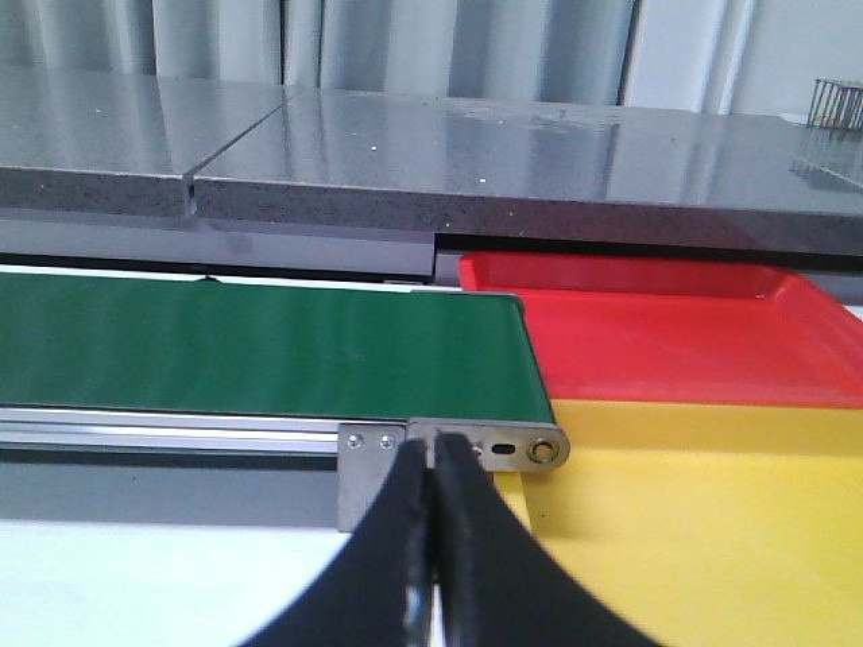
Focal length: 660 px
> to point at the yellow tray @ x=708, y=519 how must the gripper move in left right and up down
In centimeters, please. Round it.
right: 15 cm, then down: 17 cm
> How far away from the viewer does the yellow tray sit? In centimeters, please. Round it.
37 cm
